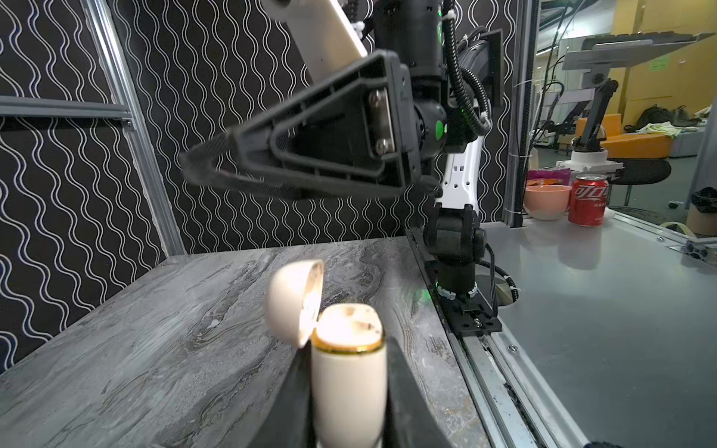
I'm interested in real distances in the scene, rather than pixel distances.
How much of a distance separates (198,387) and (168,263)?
2.614 feet

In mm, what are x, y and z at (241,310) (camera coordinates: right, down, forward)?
(-214, 182, 482)

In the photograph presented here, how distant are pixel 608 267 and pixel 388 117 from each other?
60.1 cm

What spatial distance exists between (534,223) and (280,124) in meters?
0.79

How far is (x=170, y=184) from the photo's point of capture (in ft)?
2.50

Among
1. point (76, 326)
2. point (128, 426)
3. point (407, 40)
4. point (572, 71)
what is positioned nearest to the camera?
point (407, 40)

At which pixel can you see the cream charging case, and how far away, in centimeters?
[347, 383], 6.3 centimeters

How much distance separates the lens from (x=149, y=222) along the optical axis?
740mm

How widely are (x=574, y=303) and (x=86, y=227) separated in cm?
99.1

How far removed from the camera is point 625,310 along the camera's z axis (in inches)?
14.89

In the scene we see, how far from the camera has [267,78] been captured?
649 mm

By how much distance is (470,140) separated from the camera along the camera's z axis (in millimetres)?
251

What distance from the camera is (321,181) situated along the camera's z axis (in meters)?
0.12

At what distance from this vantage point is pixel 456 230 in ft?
1.24

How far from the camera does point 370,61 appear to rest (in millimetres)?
119

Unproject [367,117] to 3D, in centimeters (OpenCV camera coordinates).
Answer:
(0.8, -4.5, 13.0)

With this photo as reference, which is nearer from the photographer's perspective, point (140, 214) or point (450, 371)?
point (450, 371)

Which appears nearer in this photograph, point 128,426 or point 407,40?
point 407,40
